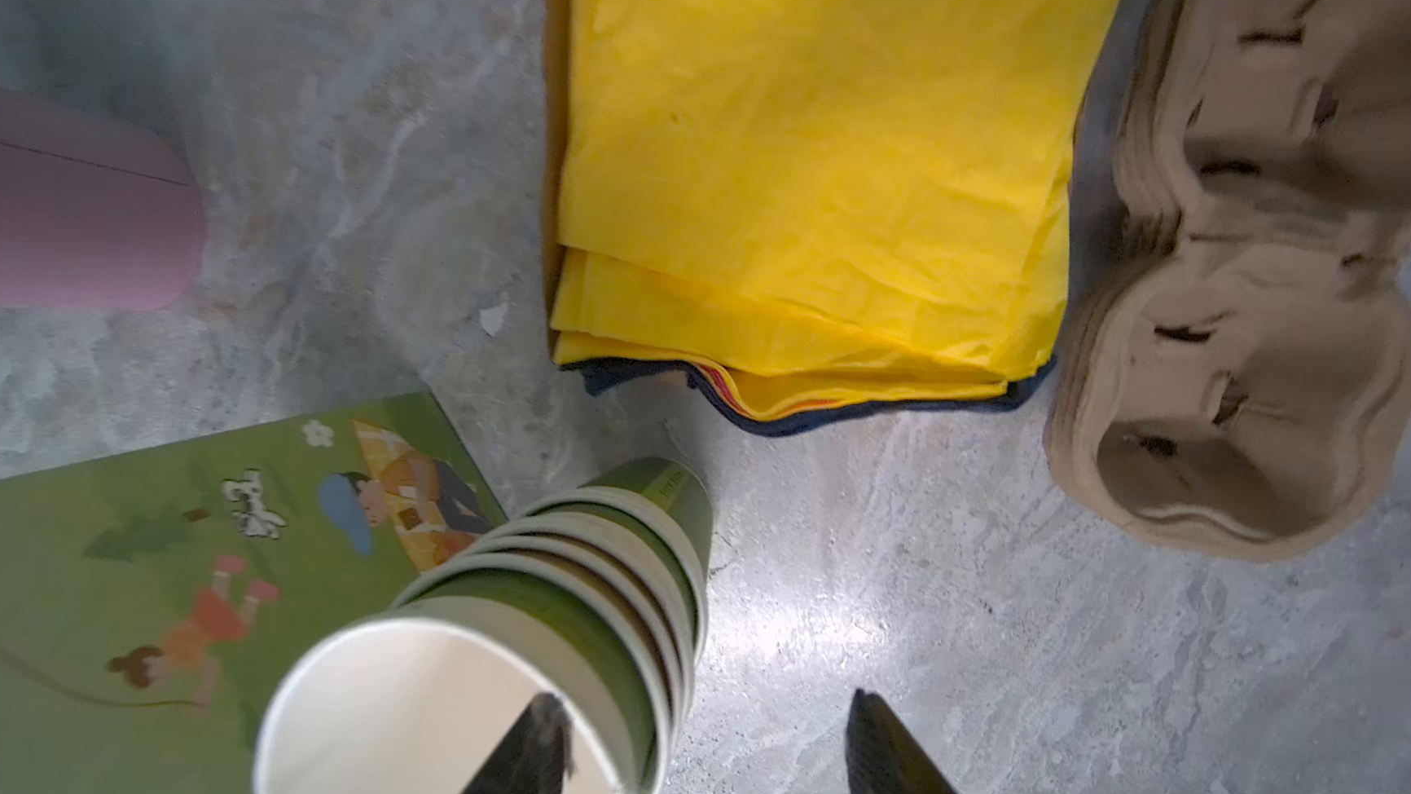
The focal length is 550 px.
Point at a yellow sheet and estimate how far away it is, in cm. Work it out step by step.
Position in the image: (829, 86)
Edge pixels: (571, 134), (1068, 166)
Size in the image = sqrt((1068 - 571)^2 + (166 - 134)^2) = 498 px
Physical size ≈ 20.8 cm
Depth = focal length * physical size / size in the image = 550 * 20.8 / 498 = 23.0 cm
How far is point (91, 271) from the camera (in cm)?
30.5
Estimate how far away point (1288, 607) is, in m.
0.271
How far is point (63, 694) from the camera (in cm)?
13.9
